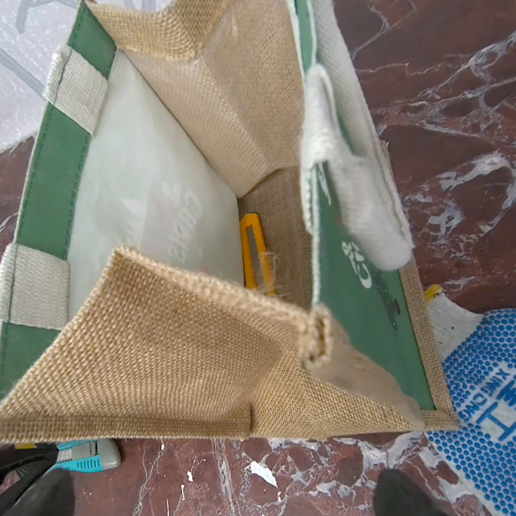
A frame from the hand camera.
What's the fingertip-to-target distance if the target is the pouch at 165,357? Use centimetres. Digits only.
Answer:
8.5
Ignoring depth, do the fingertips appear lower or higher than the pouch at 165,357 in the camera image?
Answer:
lower
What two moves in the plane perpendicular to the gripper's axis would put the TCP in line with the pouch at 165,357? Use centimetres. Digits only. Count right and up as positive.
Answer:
(-2.8, -2.1)
